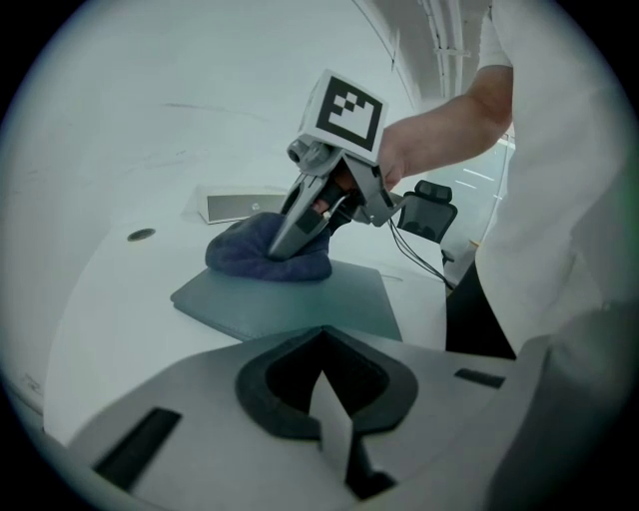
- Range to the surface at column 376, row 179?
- 12.2 cm
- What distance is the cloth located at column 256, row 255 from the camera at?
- 15.6 cm
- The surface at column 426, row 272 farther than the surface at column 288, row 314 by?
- 13.3 cm
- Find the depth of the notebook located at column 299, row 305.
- 14.1 cm
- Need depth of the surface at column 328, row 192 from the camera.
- 13.6 cm
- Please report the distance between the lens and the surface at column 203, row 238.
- 24.3 cm
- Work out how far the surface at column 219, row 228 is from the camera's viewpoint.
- 29.4 cm
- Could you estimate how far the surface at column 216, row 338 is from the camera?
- 9.7 cm
